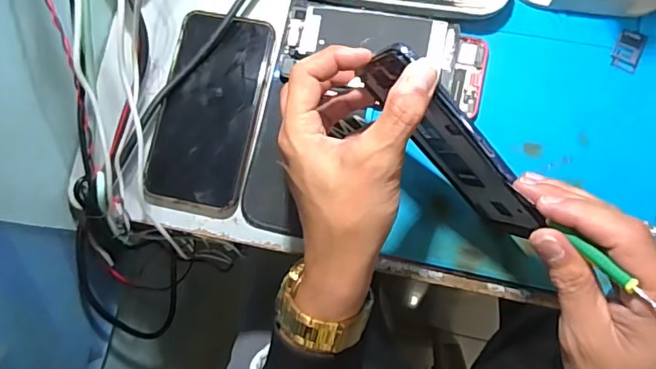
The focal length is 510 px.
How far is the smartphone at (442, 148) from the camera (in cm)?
33.1
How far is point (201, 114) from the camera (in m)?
0.408
